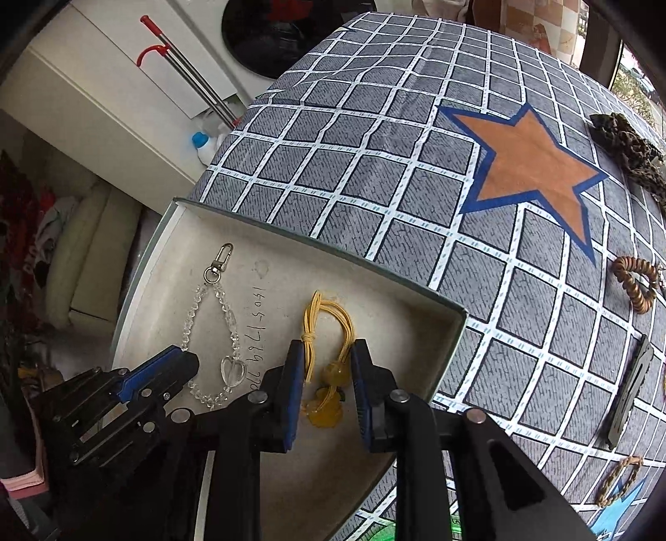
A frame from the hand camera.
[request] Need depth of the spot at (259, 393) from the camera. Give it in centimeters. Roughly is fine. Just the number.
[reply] 8
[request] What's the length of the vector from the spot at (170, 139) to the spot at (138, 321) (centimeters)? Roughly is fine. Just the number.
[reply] 84
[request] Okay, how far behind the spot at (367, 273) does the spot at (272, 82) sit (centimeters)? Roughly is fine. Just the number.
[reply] 59
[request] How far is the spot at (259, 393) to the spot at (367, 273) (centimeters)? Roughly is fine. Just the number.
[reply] 7
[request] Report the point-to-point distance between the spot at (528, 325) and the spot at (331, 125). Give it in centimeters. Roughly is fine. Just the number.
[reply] 20
